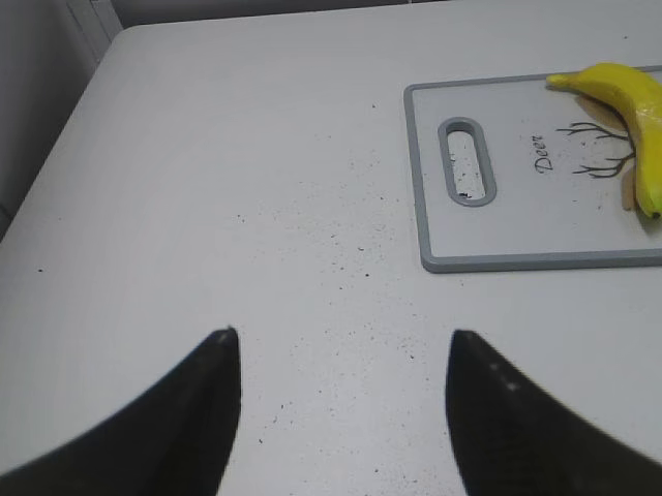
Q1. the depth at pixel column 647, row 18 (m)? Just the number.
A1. 0.563

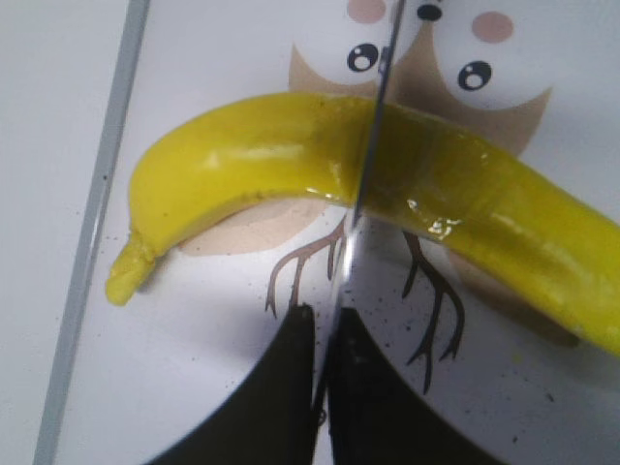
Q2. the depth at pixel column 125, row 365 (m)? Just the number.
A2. 0.168

